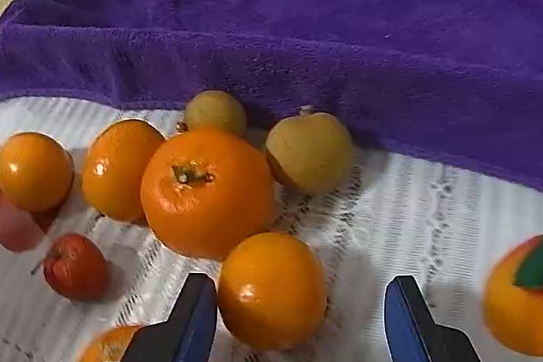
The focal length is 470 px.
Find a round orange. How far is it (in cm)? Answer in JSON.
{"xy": [272, 283], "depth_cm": 10.8}
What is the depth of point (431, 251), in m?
0.142
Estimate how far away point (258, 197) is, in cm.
13.7
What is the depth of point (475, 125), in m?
0.143
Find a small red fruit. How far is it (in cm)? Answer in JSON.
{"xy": [76, 269], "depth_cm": 14.0}
